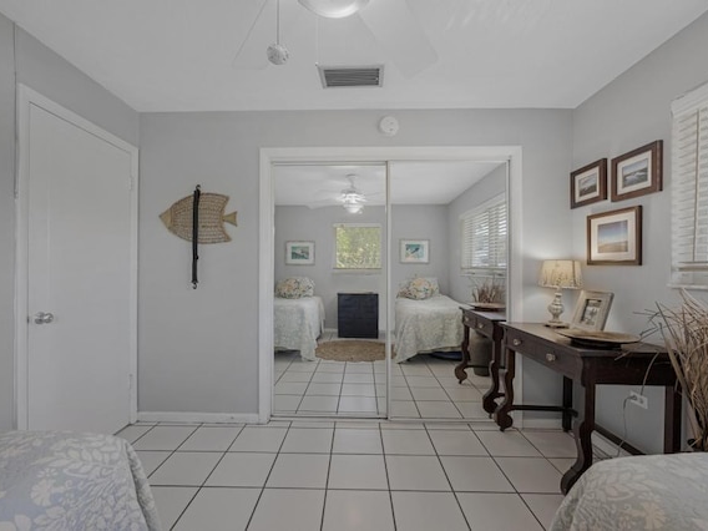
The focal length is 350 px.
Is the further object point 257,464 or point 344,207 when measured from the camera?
point 344,207

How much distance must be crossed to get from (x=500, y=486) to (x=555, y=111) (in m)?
2.57

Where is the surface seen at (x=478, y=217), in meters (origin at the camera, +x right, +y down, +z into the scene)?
(1.01, -0.39, 2.88)

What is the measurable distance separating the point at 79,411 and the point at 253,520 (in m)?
1.34

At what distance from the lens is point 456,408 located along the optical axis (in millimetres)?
2827

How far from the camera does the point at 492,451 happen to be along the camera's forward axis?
2306mm

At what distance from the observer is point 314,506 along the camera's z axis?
1748 millimetres

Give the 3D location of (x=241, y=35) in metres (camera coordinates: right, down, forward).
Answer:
(-0.60, -1.22, 1.83)

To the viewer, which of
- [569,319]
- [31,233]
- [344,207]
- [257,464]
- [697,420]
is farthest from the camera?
[344,207]

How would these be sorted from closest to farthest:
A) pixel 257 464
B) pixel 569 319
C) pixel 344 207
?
1. pixel 257 464
2. pixel 569 319
3. pixel 344 207

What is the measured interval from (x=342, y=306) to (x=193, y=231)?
1872 millimetres

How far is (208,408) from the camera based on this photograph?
2.65 metres

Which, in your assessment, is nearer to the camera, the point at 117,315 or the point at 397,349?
the point at 117,315

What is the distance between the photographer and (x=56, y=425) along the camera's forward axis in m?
1.95

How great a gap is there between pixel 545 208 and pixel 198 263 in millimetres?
2658

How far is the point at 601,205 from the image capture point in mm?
2385

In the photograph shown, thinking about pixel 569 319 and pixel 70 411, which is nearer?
pixel 70 411

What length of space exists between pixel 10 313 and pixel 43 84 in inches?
49.0

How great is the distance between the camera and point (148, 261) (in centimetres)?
265

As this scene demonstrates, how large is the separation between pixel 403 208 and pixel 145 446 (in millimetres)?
2521

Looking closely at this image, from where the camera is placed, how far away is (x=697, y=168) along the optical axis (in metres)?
1.74

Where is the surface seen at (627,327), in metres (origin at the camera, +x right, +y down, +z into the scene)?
(1.65, 0.37, 2.16)

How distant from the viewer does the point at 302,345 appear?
3.55m
